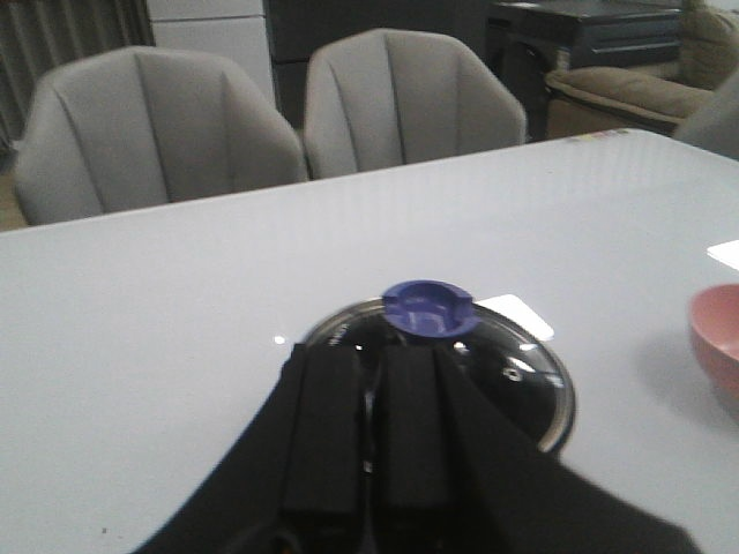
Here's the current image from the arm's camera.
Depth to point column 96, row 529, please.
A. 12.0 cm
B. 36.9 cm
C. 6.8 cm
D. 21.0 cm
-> B
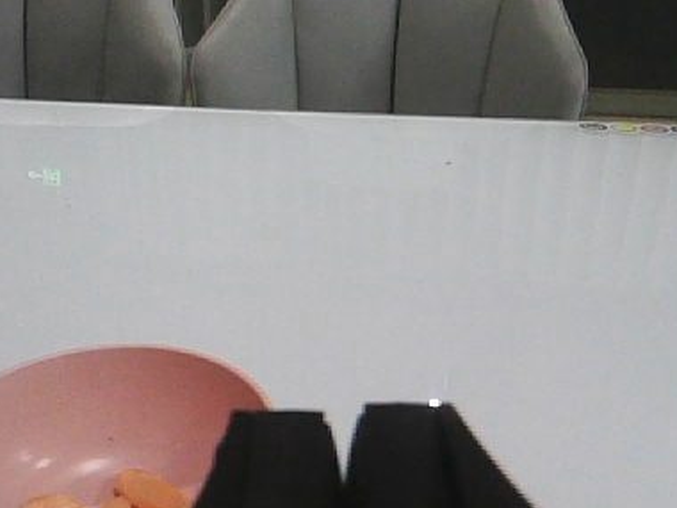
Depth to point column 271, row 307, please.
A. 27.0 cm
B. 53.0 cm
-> B
